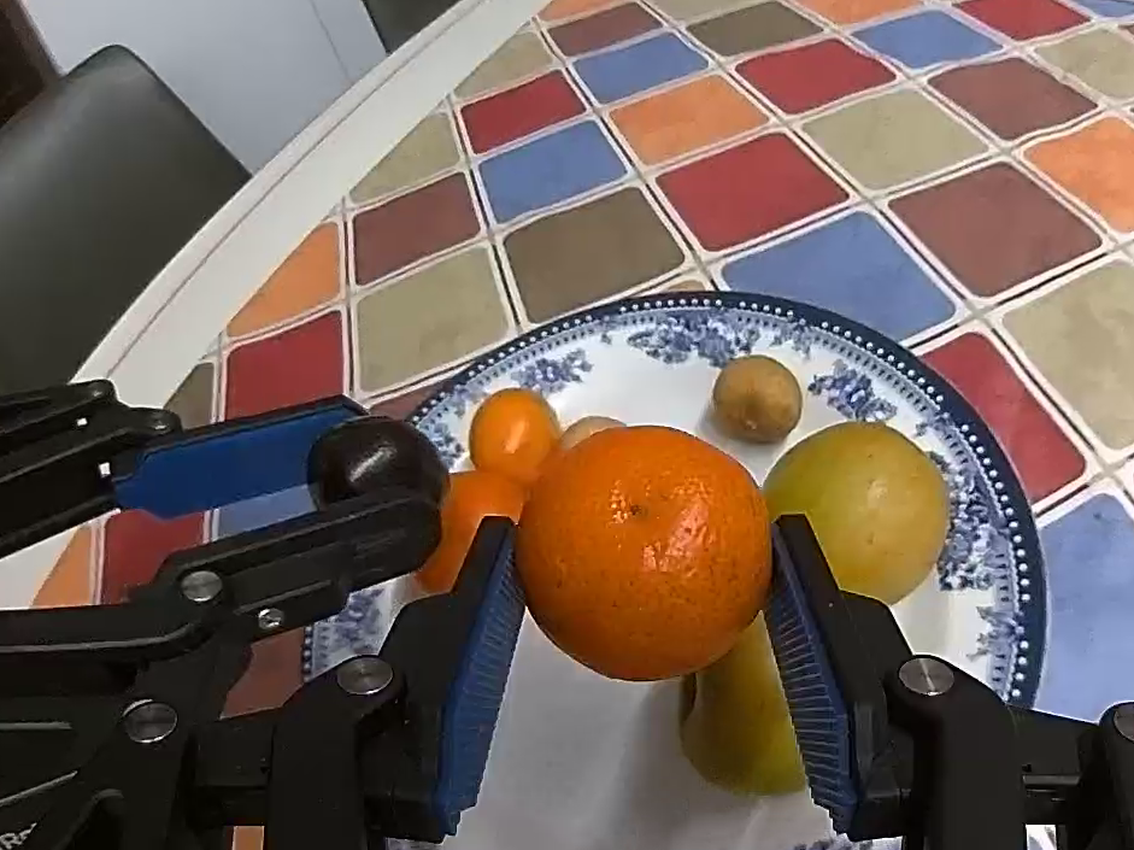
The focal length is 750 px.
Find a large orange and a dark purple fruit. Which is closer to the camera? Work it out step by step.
Large orange: pixel (647, 550), depth ≈ 10.0 cm
Dark purple fruit: pixel (376, 459), depth ≈ 13.9 cm
Comparison: 10.0 < 13.9
Closer to the camera: large orange
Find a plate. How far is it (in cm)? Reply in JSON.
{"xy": [994, 472], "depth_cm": 19.1}
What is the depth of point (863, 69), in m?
0.370
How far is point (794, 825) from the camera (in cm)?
14.9
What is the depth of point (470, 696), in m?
0.080
